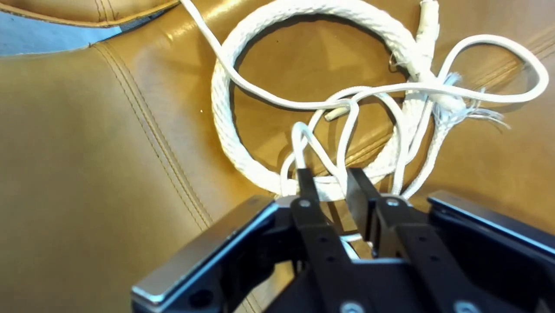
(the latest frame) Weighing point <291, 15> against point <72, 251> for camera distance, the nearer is point <72, 251>.
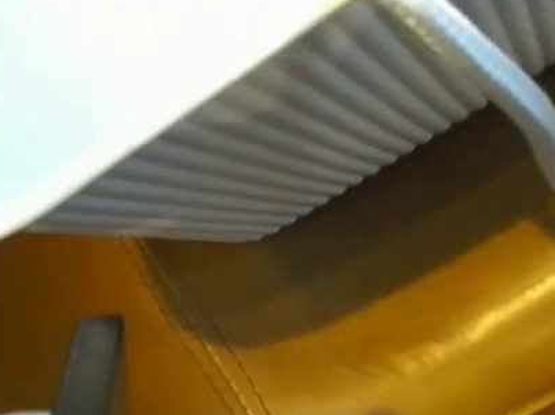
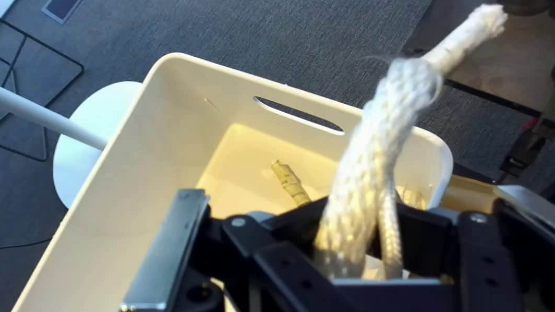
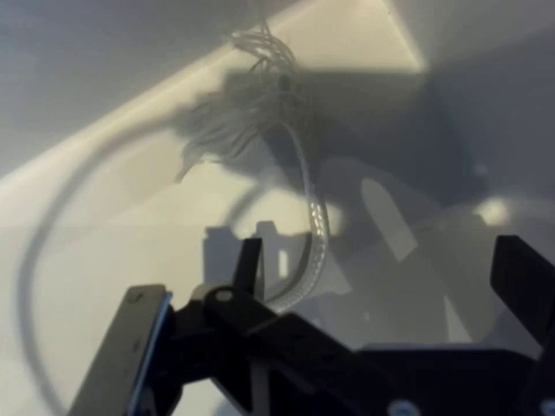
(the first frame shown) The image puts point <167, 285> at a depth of 84 mm.
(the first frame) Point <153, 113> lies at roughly 279 mm from the camera.
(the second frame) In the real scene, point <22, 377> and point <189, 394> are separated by 54 mm, point to point.
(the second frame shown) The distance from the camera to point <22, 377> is 246 mm.
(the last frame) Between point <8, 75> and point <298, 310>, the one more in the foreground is point <8, 75>.
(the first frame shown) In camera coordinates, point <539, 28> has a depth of 284 mm.
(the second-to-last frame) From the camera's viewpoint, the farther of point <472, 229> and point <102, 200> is point <102, 200>.
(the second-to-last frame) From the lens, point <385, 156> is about 136 mm away.
